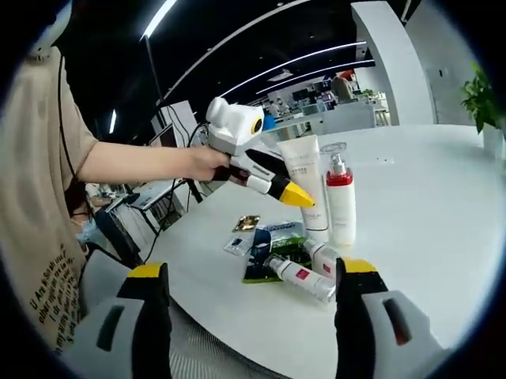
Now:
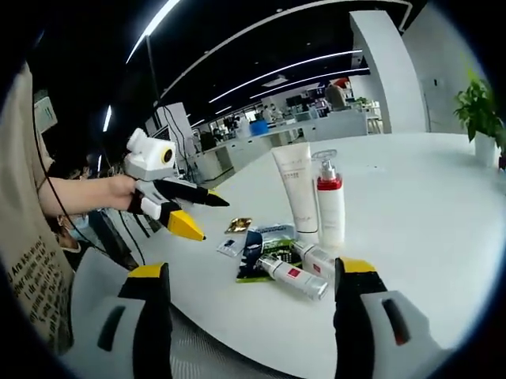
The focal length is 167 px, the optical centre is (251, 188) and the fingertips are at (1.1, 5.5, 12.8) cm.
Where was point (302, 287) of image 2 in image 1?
[311, 288]
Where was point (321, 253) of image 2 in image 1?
[331, 252]
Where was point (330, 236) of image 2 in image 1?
[341, 234]
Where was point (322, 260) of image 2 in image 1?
[332, 259]
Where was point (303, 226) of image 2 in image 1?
[312, 223]
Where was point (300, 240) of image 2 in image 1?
[309, 238]
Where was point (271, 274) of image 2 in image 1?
[279, 275]
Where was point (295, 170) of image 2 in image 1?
[303, 165]
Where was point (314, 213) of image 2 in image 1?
[323, 210]
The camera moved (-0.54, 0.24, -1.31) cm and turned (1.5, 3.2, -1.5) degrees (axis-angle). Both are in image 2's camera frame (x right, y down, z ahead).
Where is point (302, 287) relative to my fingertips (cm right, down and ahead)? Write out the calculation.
Same point in image 1: (311, 288)
Lens distortion: too large to triangulate
Depth ≈ 18.6 cm
Right of the camera ≈ 6.7 cm
Down from the camera ≈ 13.1 cm
From the fingertips = (right, down, depth) - fingertips = (6.7, 13.1, 18.6) - (1.1, 5.5, 12.8) = (5.6, 7.6, 5.8) cm
Is that point where the fingertips would close? no
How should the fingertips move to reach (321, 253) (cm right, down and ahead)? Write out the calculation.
Same point in image 1: (331, 252)
Lens distortion: too large to triangulate
Depth ≈ 22.6 cm
Right of the camera ≈ 10.7 cm
Down from the camera ≈ 9.9 cm
From the fingertips = (right, down, depth) - fingertips = (10.7, 9.9, 22.6) - (1.1, 5.5, 12.8) = (9.6, 4.4, 9.8) cm
Is that point where the fingertips would close? no
